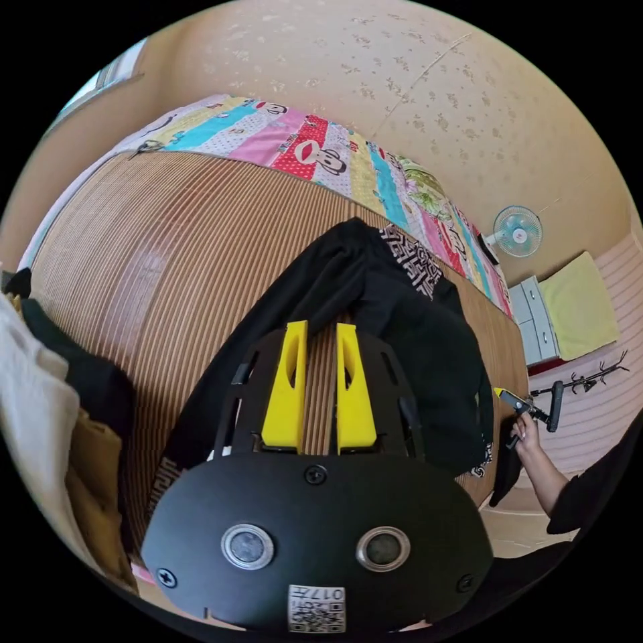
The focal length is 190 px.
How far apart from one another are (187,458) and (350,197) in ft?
1.989

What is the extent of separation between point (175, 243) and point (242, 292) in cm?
13.7

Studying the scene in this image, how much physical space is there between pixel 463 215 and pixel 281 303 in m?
1.593

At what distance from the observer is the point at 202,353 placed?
196mm

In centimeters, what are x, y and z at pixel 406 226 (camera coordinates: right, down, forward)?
(26.2, -32.9, 52.4)

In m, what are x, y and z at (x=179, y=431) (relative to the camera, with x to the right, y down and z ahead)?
(-0.167, 0.118, 0.156)

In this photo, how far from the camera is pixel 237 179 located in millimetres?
290

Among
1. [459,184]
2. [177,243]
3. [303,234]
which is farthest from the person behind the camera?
[459,184]

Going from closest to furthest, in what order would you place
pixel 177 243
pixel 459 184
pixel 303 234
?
pixel 177 243 < pixel 303 234 < pixel 459 184

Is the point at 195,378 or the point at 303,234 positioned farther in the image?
the point at 303,234

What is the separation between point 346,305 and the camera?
0.290 meters

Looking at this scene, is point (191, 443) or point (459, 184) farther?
point (459, 184)

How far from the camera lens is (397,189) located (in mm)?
618

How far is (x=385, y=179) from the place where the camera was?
599 millimetres

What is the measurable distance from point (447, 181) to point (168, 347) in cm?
156.3

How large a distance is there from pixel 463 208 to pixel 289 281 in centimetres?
155.0

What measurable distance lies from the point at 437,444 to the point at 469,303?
0.515m

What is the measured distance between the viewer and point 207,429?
17.2 cm

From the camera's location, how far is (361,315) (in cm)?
29.8

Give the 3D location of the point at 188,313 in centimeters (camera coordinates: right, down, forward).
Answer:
(-17.2, -1.9, 19.9)

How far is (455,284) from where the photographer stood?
1.715 ft

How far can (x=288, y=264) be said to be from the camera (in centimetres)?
28.0

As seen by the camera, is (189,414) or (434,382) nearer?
(189,414)
